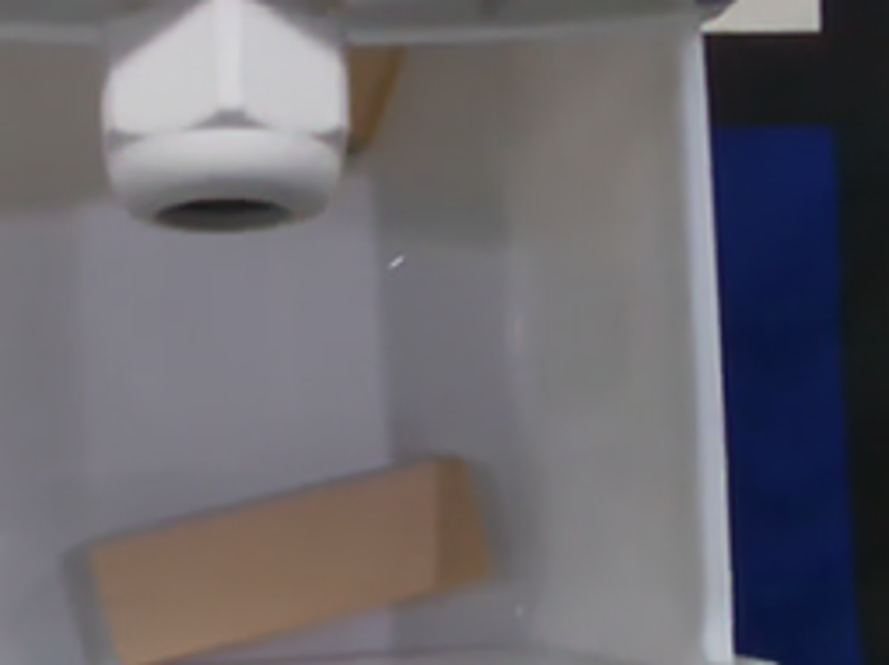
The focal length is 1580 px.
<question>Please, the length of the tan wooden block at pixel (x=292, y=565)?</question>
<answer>Best guess, 8.1 cm.</answer>
